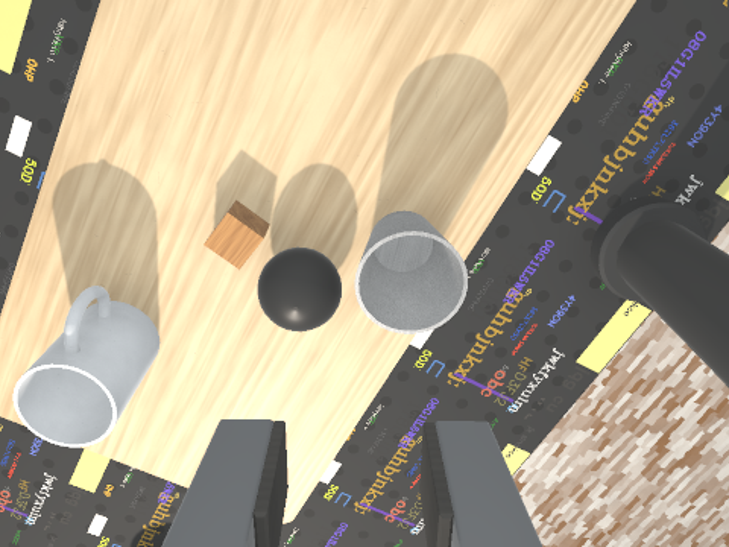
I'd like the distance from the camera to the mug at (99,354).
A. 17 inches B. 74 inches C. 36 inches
A
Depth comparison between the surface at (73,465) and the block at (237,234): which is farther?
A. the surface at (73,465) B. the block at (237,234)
A
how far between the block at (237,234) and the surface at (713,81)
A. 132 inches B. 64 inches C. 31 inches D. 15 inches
D
